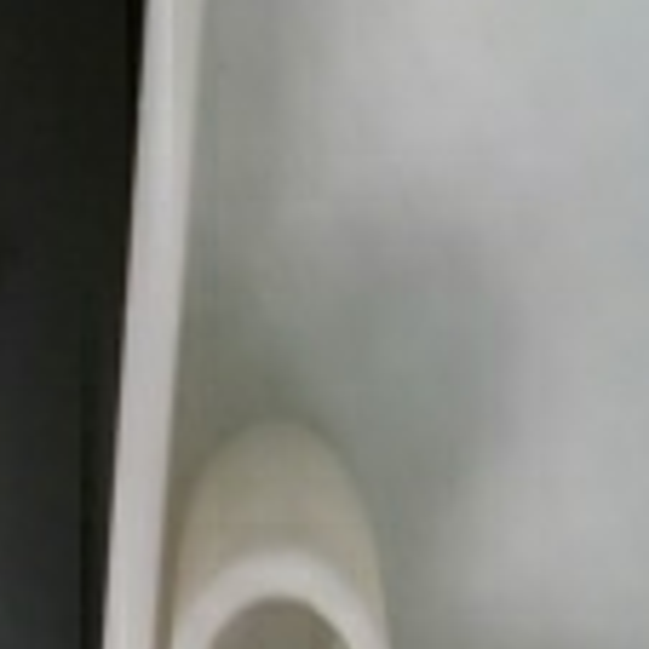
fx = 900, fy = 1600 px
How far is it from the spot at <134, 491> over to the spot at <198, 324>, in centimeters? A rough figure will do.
3 cm.
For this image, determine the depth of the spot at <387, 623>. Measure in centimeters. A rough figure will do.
15 cm.
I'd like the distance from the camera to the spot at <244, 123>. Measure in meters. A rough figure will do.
0.14 m.
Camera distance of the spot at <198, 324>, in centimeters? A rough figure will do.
14 cm.
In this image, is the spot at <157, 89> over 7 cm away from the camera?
Yes.
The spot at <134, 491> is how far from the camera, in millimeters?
118 mm.
